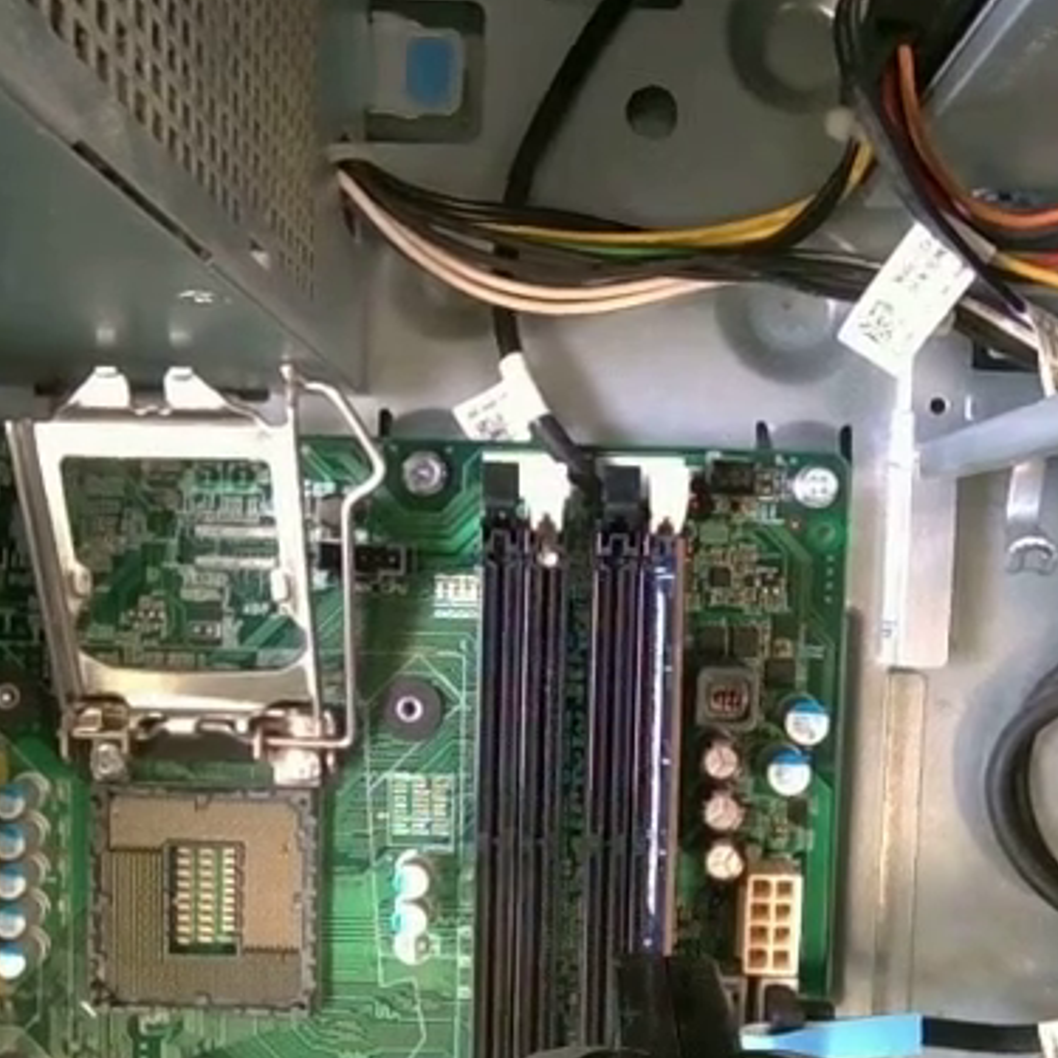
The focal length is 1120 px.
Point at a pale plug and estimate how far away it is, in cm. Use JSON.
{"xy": [768, 923], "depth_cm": 20.0}
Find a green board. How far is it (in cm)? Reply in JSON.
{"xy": [416, 799], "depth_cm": 20.9}
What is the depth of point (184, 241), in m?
0.115
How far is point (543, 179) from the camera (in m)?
0.211
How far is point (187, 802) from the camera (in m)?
0.206
